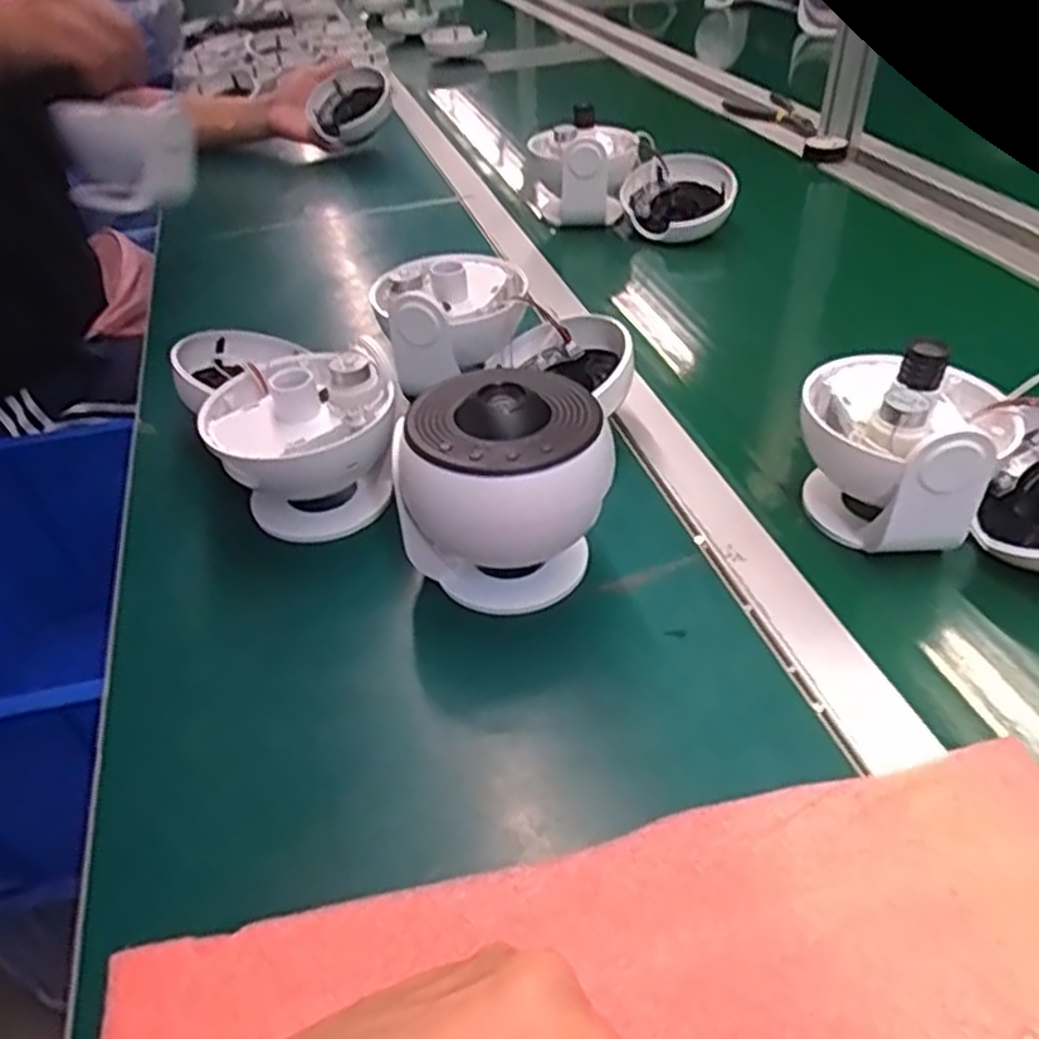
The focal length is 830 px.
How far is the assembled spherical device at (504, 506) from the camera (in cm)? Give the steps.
Edge pixels: (504, 367), (504, 616)
Real size ≈ 14.1 cm
Size in pixels = 616 − 367 = 249 px
Distance = focal length × real size ÷ size in pixels = 830 × 14.1 ÷ 249 = 47.0 cm
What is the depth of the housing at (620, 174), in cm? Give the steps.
Edge pixels: (527, 143), (722, 226)
Real size ≈ 22.6 cm
Size in pixels = √((722 − 527)² + (226 − 143)²) = 212 px
Distance = focal length × real size ÷ size in pixels = 830 × 22.6 ÷ 212 = 88.5 cm
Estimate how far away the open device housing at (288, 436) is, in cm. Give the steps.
Edge pixels: (179, 397), (406, 399)
Real size ≈ 14.7 cm
Size in pixels = √((406 − 179)² + (399 − 397)²) = 227 px
Distance = focal length × real size ÷ size in pixels = 830 × 14.7 ÷ 227 = 53.7 cm
